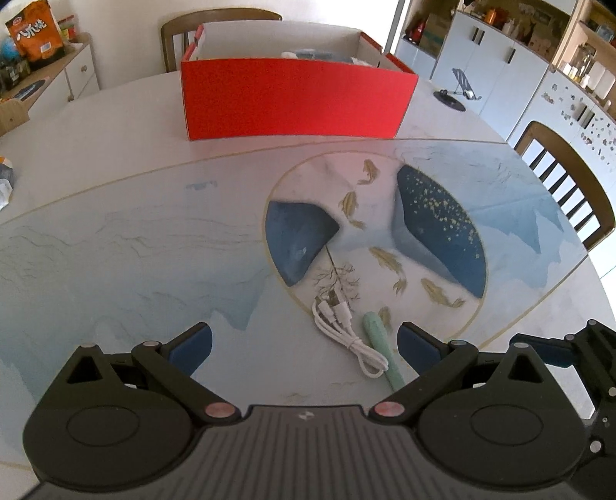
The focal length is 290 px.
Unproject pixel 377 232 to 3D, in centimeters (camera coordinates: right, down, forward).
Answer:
(7.1, -2.3, 27.7)

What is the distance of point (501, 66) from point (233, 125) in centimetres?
229.7

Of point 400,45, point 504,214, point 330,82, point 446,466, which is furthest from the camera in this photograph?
point 400,45

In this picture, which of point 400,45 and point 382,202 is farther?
point 400,45

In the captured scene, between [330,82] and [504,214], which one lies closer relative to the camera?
[330,82]

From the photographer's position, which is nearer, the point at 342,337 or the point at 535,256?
the point at 342,337

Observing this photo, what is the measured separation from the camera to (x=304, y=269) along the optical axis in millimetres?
243

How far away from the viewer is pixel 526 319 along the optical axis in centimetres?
24.5

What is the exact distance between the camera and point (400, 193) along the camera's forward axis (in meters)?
0.314

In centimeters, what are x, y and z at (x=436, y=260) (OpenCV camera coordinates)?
(13.2, 0.5, 26.9)

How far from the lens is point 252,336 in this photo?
8.10 inches

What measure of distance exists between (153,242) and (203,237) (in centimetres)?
4.7

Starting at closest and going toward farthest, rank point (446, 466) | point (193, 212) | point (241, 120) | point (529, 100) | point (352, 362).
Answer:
point (446, 466) < point (352, 362) < point (193, 212) < point (241, 120) < point (529, 100)

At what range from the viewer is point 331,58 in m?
0.306

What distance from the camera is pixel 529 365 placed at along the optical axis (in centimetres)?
6.3

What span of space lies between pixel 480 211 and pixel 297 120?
0.858 ft

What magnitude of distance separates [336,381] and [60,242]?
11.67 inches

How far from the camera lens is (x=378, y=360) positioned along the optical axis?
19.6 cm

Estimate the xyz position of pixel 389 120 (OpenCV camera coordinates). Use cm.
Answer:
(11.3, -18.1, 34.4)

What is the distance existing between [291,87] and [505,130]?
2.207 meters

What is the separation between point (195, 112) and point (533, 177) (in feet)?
1.960

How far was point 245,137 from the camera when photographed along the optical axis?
0.331 m

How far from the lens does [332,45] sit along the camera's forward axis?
406 millimetres
